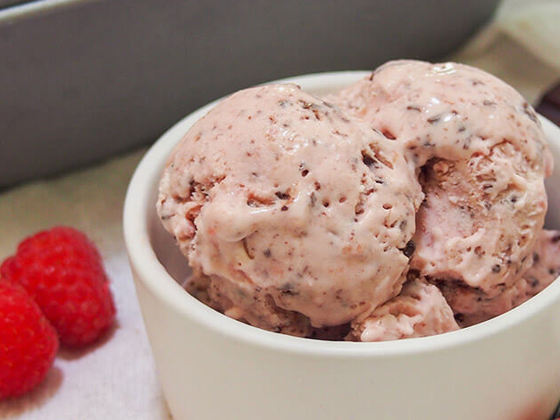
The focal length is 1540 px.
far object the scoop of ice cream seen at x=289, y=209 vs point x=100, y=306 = Point x=100, y=306
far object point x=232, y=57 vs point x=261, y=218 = Point x=232, y=57
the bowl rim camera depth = 26 centimetres
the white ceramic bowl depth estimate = 27 centimetres
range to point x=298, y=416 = 27 centimetres
